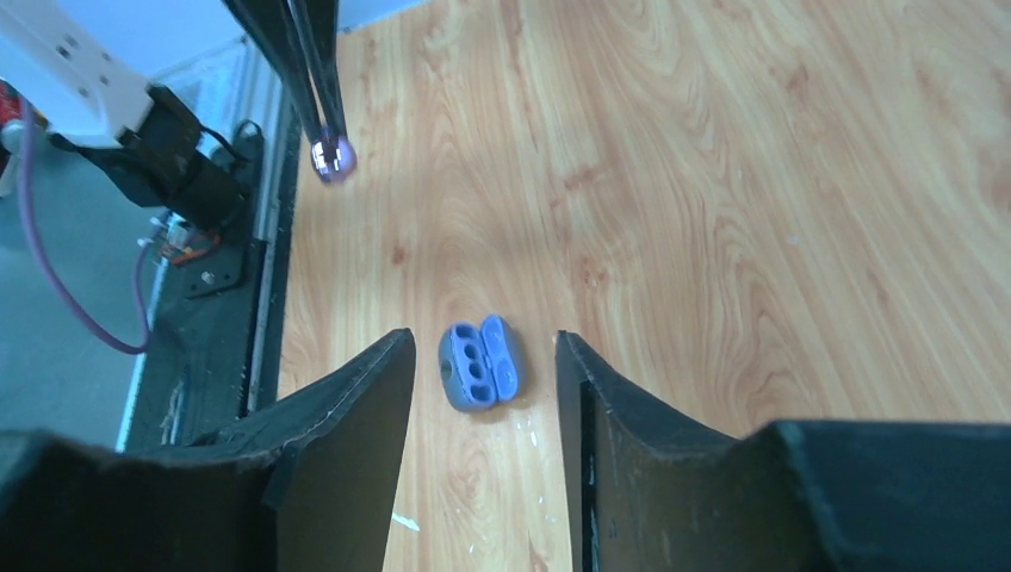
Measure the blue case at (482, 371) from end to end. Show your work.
Actual size ≈ 6.1 cm
Edge pixels: (471, 324), (491, 405)
Apparent size = √((491 − 471)² + (405 − 324)²) = 83 px
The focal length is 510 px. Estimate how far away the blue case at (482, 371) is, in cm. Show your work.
Depth = focal length × actual size ÷ apparent size = 510 × 6.1 ÷ 83 = 37.5 cm
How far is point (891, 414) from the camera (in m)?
0.285
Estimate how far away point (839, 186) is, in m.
0.350
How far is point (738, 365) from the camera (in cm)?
32.2
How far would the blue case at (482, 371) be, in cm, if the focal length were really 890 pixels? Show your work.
Depth = focal length × actual size ÷ apparent size = 890 × 6.1 ÷ 83 = 65.4 cm
